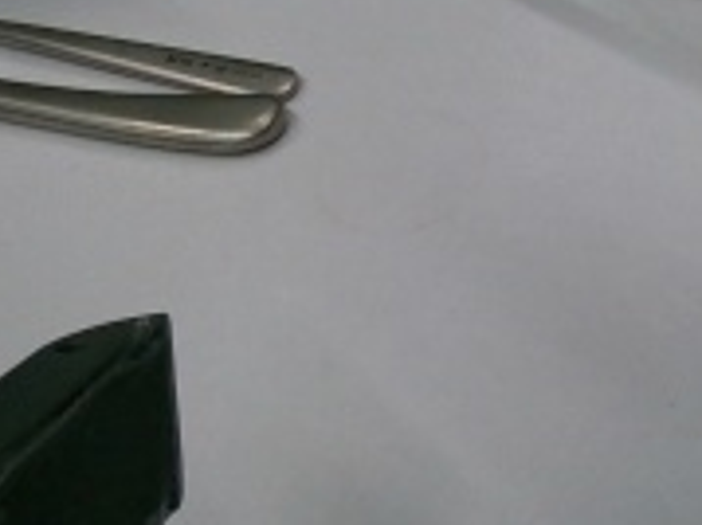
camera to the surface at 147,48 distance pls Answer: About 24.3 centimeters.
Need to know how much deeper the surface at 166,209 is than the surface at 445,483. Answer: About 6.3 centimeters.
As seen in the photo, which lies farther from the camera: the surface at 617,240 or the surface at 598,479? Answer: The surface at 617,240.
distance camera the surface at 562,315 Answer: About 15.4 centimeters.
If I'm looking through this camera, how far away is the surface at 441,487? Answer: About 13.9 centimeters.
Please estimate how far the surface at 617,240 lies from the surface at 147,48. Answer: About 14.4 centimeters.
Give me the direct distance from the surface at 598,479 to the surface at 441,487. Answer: About 2.6 centimeters.
